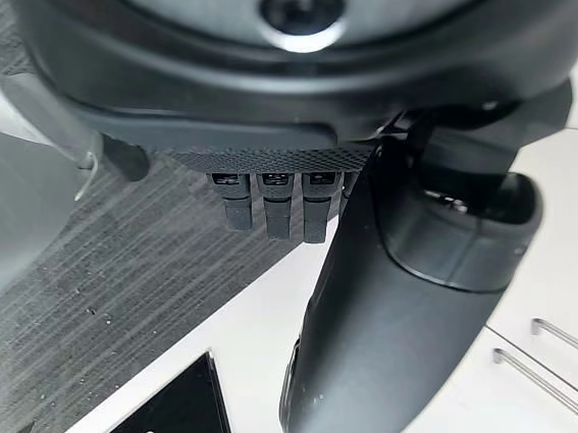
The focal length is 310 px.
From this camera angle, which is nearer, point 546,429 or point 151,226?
point 546,429

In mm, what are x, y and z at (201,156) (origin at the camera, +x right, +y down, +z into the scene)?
(-27, -18, 96)

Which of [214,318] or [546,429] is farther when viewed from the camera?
[214,318]

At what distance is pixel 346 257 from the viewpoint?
0.227ft

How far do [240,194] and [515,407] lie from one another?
1.284ft

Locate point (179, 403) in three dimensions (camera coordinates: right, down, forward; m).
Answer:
(-0.201, 0.346, 0.563)

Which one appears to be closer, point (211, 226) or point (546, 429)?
point (546, 429)

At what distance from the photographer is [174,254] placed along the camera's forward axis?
683 mm

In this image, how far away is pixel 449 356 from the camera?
0.223 feet

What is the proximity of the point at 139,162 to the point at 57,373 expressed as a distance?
0.524 metres

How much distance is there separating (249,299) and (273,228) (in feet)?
1.679

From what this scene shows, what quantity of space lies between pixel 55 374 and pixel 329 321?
2.902 ft

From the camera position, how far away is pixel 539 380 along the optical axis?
32.1 cm

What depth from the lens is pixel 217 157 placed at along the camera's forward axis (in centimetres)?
9.8

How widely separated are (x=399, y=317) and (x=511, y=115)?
0.043 m

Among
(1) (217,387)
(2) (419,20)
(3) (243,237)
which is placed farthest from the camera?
(3) (243,237)

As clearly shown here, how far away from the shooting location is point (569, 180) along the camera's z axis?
0.470m

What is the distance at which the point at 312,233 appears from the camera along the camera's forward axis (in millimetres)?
196

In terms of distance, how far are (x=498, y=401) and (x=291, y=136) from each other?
423 millimetres

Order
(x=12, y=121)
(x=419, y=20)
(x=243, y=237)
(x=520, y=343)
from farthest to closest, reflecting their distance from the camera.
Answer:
(x=243, y=237) → (x=520, y=343) → (x=12, y=121) → (x=419, y=20)

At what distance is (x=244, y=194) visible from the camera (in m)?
0.143

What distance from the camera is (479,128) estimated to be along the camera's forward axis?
0.174ft

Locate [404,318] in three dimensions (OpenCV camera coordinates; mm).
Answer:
(25, 22, 64)
